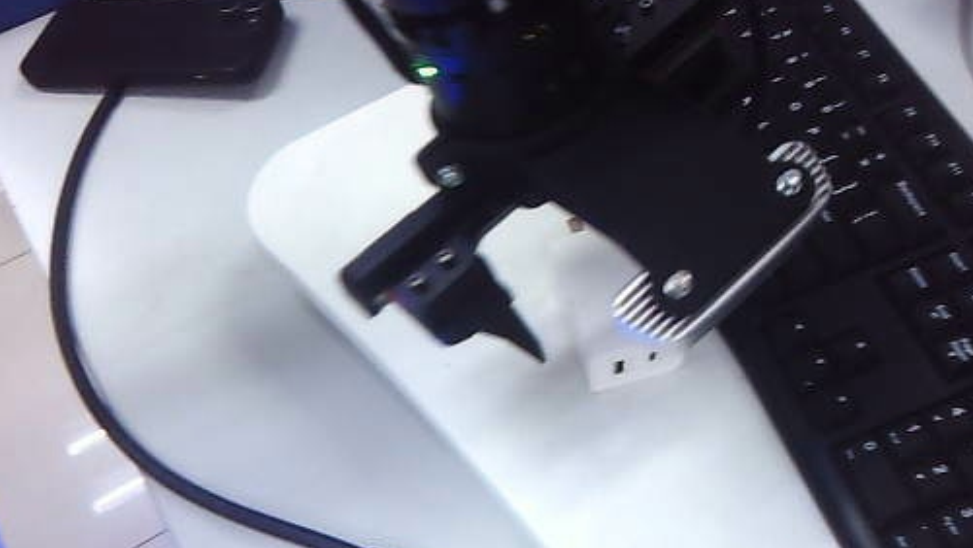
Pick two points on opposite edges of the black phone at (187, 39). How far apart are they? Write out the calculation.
Physical span ≈ 16.2 cm
Opposite edges: (31, 46), (279, 36)
Span in pixels = √((279 − 31)² + (46 − 36)²) = 248 px
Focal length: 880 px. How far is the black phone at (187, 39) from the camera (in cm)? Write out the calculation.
Depth = focal length × physical span ÷ span in pixels = 880 × 16.2 ÷ 248 = 57.5 cm
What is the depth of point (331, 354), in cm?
45.1
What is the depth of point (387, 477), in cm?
41.1
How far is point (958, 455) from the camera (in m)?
0.351
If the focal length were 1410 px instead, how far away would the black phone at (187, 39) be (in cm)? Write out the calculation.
Depth = focal length × physical span ÷ span in pixels = 1410 × 16.2 ÷ 248 = 92.1 cm
